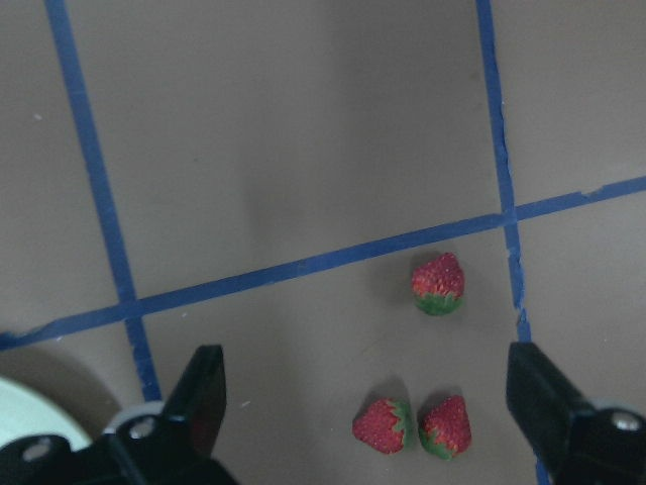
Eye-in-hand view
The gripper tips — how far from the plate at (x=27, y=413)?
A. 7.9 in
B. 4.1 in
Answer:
A
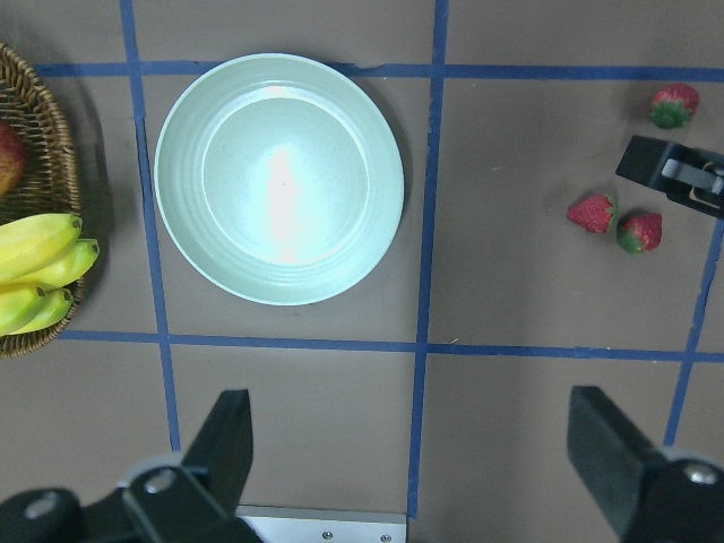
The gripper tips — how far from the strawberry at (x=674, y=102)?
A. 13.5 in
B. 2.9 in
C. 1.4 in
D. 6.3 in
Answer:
A
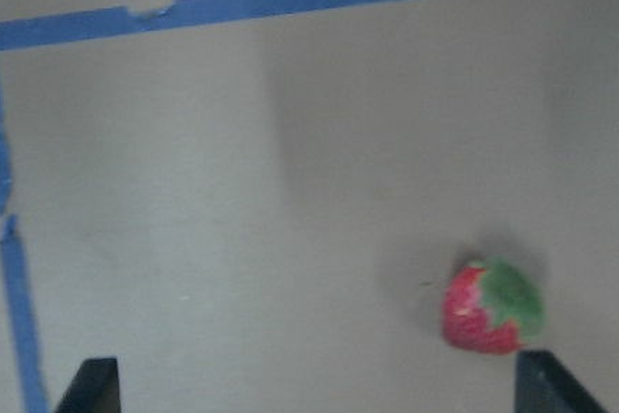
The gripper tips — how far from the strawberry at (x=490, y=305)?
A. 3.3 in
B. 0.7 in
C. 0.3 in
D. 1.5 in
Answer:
A
